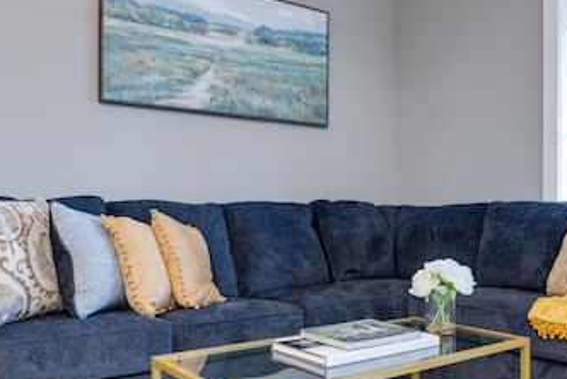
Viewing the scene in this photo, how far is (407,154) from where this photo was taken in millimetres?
4090

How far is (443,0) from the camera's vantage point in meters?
3.88

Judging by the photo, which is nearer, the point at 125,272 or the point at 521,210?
the point at 125,272

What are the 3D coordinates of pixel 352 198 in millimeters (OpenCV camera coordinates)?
(458, 66, 3974)

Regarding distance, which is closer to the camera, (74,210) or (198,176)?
(74,210)

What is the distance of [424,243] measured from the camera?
3.33m

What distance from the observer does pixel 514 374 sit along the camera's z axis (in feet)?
7.66

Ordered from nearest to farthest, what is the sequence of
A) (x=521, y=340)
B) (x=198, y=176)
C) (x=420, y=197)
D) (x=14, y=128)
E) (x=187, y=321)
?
(x=521, y=340) → (x=187, y=321) → (x=14, y=128) → (x=198, y=176) → (x=420, y=197)

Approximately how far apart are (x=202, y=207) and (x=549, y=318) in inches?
63.6

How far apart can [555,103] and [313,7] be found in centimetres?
155

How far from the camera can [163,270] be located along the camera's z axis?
2.38m

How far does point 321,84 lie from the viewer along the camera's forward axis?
3802 millimetres

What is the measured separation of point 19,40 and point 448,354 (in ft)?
7.59

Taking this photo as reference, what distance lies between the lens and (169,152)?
324 cm

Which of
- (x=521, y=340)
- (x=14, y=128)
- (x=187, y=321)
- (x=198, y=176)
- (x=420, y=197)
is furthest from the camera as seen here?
(x=420, y=197)

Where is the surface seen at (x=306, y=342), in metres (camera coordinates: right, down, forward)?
(0.07, 0.44, 1.72)

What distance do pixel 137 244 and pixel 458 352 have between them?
4.18 feet

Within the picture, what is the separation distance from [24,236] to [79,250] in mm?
190

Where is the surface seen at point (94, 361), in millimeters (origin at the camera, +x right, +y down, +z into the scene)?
(-610, 560, 1993)

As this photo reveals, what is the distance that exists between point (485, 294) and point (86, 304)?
5.40 ft

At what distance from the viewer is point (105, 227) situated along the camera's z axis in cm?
243

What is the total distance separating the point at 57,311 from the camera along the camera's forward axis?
226 cm
